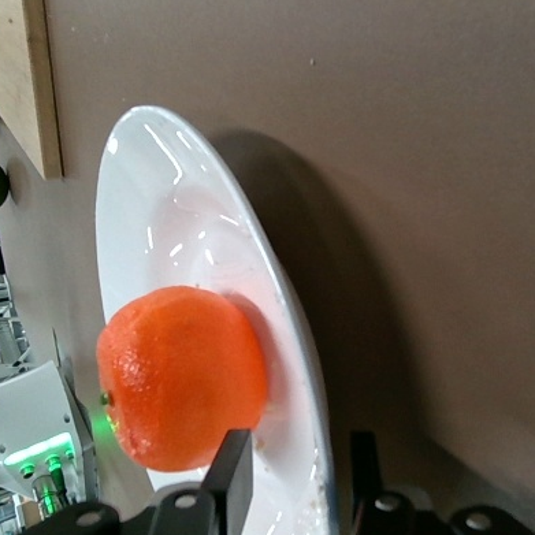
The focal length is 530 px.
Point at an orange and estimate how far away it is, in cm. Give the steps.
Pixel: (182, 364)
Edges: (107, 406), (259, 346)
Size in the image = √((259 − 107)² + (406 − 346)²) = 163 px
True size ≈ 5.8 cm
Distance = focal length × true size / size in the image = 530 × 5.8 / 163 = 18.9 cm
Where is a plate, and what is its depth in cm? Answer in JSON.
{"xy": [175, 219], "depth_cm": 24.2}
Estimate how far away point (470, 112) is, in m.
0.12
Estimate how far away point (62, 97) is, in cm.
44.5
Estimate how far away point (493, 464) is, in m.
0.13
